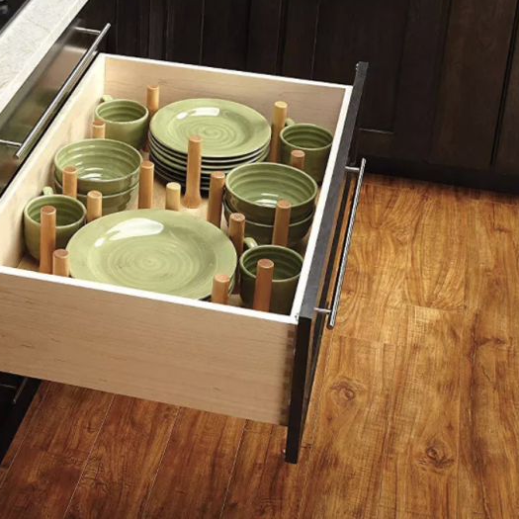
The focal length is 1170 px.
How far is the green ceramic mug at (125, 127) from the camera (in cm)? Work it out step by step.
Edges: (94, 118), (149, 118)
Physical size ≈ 10.2 cm
Size in pixels = 149 - 94 = 55 px
Distance = focal length · physical size / size in pixels = 1170 · 10.2 / 55 = 217.0 cm
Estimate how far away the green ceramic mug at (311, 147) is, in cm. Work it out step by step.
Edges: (317, 125), (318, 183)
Physical size ≈ 10.5 cm
Size in pixels = √((318 - 317)² + (183 - 125)²) = 58 px
Distance = focal length · physical size / size in pixels = 1170 · 10.5 / 58 = 211.8 cm
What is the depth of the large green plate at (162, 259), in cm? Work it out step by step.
Edges: (71, 237), (237, 266)
Physical size ≈ 26.4 cm
Size in pixels = √((237 - 71)² + (266 - 237)²) = 169 px
Distance = focal length · physical size / size in pixels = 1170 · 26.4 / 169 = 182.8 cm
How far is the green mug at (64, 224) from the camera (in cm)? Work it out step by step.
Edges: (39, 195), (39, 259)
Physical size ≈ 10.4 cm
Size in pixels = 259 - 195 = 64 px
Distance = focal length · physical size / size in pixels = 1170 · 10.4 / 64 = 190.1 cm
